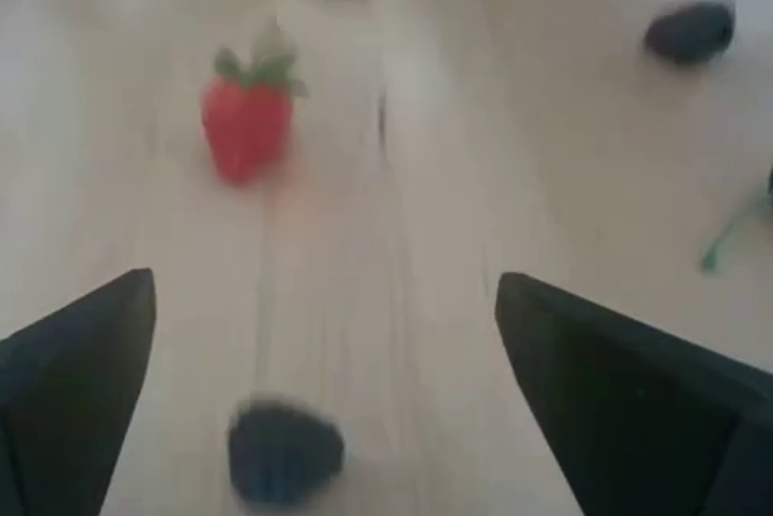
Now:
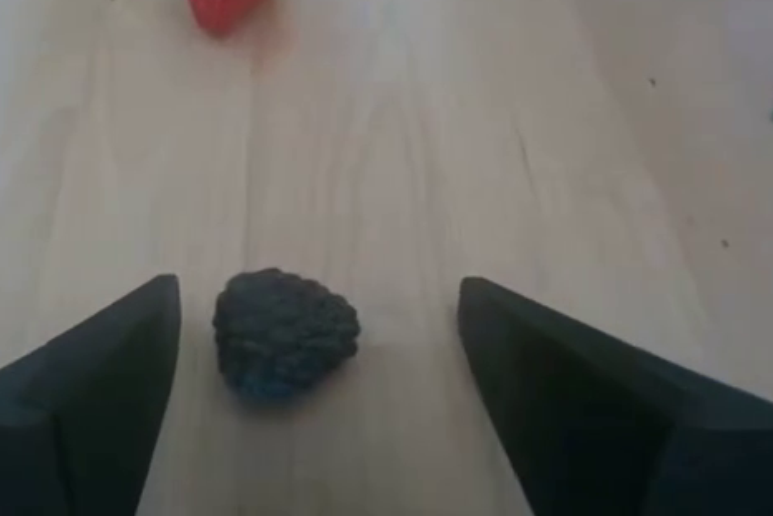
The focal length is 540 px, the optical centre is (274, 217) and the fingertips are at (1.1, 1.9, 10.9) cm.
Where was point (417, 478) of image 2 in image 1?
out of view
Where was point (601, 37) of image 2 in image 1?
[555, 189]
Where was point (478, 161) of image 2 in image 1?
[449, 300]
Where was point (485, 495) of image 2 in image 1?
out of view
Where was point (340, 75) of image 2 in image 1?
[338, 223]
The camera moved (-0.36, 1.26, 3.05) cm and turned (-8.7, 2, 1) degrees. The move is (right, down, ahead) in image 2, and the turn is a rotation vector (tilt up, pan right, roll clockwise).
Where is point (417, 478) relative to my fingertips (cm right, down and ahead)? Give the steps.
Same point in image 1: out of view, so can't triangulate
Depth: about 9.3 cm
Right of the camera = (x - centre x) * depth / focal length = (417 - 274) * 9.3 / 540 = 2.5 cm
Down from the camera = (y - centre y) * depth / focal length = (478 - 217) * 9.3 / 540 = 4.5 cm
From the fingertips = (right, down, depth) - fingertips = (2.5, 4.5, 9.3) - (1.1, 1.9, 10.9) = (1.4, 2.6, -1.6) cm
Between the fingers? no
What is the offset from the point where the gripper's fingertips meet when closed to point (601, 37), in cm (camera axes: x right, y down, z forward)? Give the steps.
Same point in image 1: (555, 189)
Lens distortion: small
Corrected for the turn = (555, 189) rotated by (8.7, -2, -1) degrees = (536, 102)
Parallax in x = 536 - 601 = -65 px
Pixels from centre = 536 - 274 = 262 px
Depth = (focal length * move right - pixels from centre * move ahead) / parallax = (540 * (-0.36) - 262 * 3.05) / (-65) = (-194.4 - 799.1) / (-65) = -993.5 / (-65) = 15.3 cm
Right of the camera: about 9.4 cm
Down from the camera: about -5.2 cm
From the fingertips = (right, down, depth) - fingertips = (9.4, -5.2, 15.3) - (1.1, 1.9, 10.9) = (8.3, -7.1, 4.4) cm
Between the fingers? no
